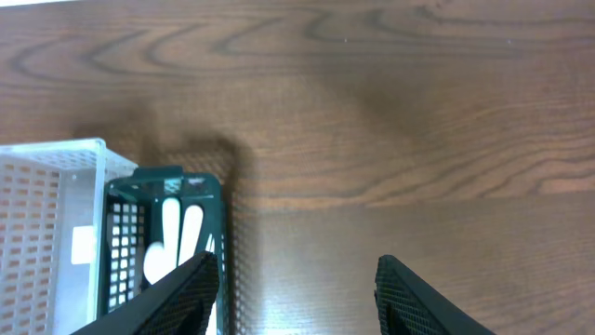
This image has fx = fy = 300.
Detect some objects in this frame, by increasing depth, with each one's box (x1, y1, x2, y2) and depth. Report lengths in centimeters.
- dark green plastic basket: [98, 166, 229, 334], 35.7 cm
- white plastic spoon: [143, 198, 180, 285], 36.7 cm
- white plastic basket: [0, 139, 137, 334], 38.1 cm

